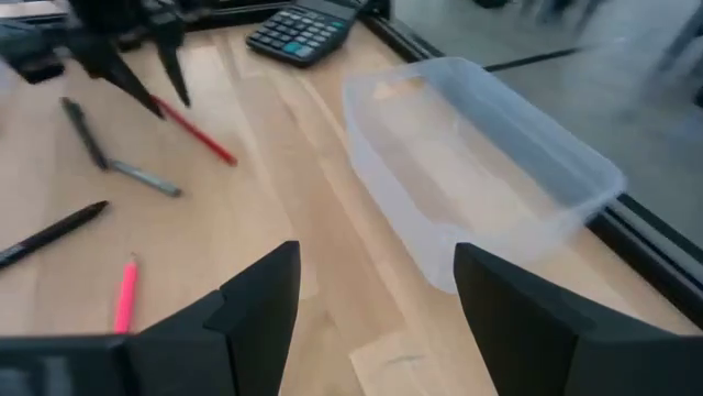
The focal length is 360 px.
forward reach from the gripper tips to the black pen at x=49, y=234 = 0.150 metres
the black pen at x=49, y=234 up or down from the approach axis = down
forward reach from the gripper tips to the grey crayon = 0.222 metres
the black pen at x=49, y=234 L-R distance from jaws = left 0.245 metres
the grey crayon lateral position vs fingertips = left 0.221 metres
